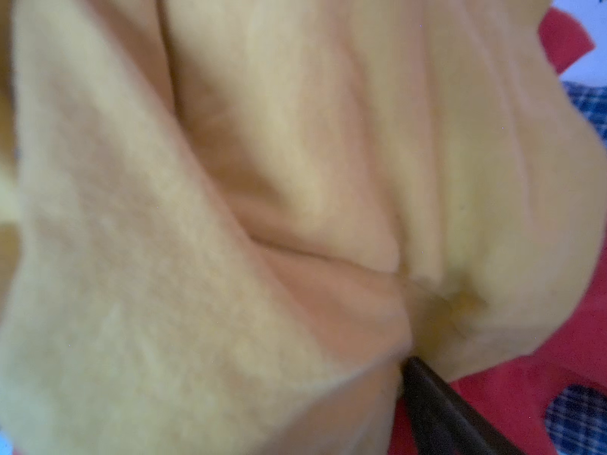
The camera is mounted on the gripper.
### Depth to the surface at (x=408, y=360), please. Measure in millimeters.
92 mm

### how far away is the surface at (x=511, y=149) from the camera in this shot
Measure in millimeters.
64 mm

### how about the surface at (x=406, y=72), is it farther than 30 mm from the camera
yes

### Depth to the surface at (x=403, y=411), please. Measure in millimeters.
90 mm

